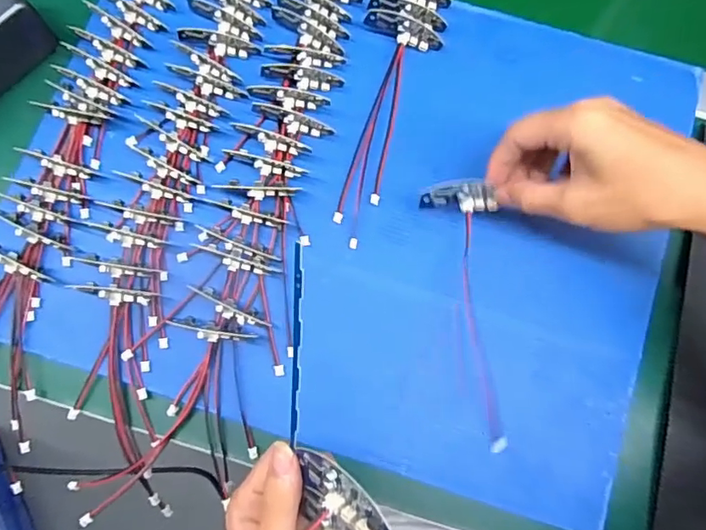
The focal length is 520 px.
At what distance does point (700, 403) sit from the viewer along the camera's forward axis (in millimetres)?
423

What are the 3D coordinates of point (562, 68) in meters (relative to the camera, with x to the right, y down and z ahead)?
(0.164, -0.155, 0.423)

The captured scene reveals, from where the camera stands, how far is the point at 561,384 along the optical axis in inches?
14.88

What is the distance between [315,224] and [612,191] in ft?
0.635

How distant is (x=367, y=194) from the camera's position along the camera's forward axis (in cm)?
39.2

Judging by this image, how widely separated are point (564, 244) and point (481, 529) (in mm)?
210

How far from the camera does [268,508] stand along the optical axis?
0.265 metres

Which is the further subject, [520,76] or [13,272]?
[520,76]

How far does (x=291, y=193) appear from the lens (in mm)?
384

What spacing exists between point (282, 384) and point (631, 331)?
0.829 ft

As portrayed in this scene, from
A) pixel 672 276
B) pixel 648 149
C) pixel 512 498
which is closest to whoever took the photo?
pixel 648 149

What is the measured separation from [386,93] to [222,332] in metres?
0.221

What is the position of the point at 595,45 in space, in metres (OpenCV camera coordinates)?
(0.191, -0.174, 0.427)

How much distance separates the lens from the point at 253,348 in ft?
1.198

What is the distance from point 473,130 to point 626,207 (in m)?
0.156

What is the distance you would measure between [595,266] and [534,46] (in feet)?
0.597

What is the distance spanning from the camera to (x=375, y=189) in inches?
15.49

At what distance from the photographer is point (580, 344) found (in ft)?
1.256

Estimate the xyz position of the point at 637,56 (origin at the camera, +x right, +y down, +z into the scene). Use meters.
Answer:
(0.226, -0.166, 0.430)

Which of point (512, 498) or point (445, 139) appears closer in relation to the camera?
point (512, 498)

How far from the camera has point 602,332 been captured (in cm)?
38.5

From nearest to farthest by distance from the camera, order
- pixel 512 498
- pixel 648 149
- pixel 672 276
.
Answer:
pixel 648 149 → pixel 512 498 → pixel 672 276
